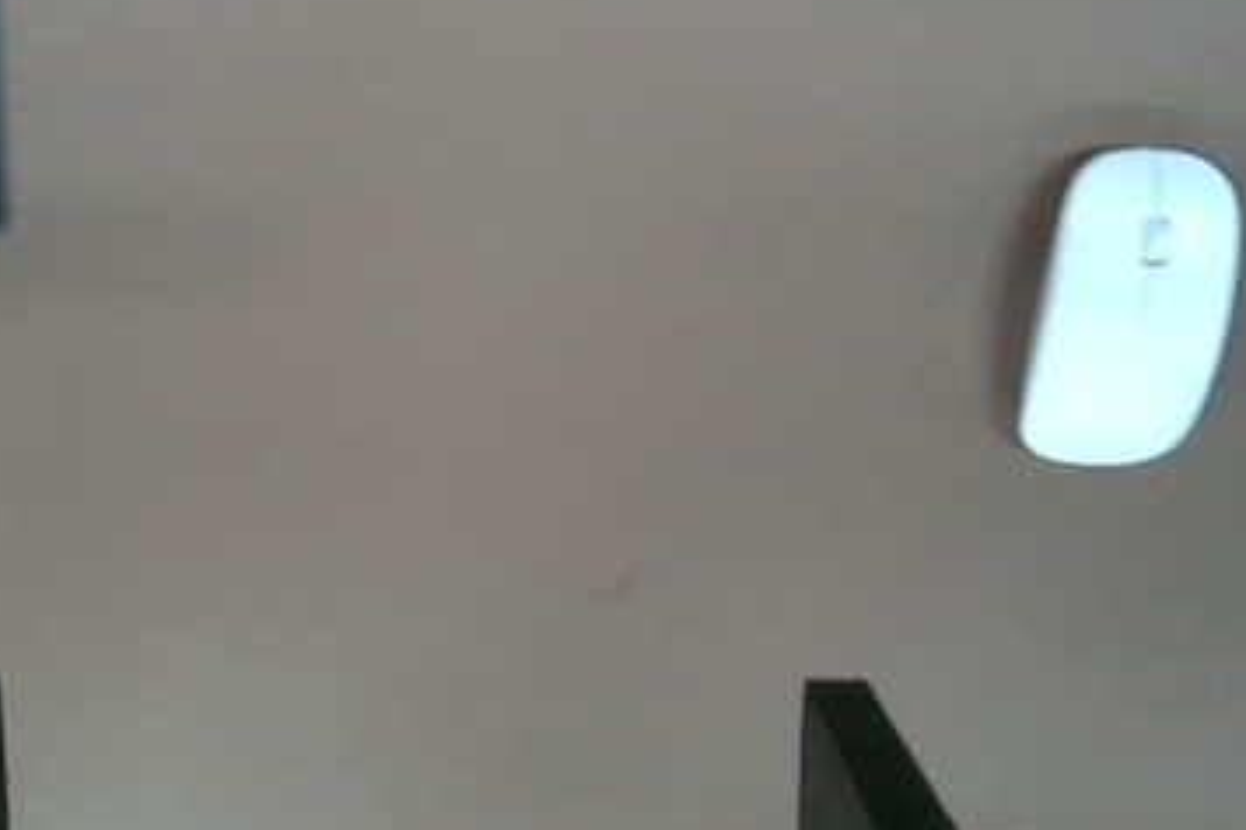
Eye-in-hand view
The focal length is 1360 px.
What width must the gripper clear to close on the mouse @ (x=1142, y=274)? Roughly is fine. About 6 cm
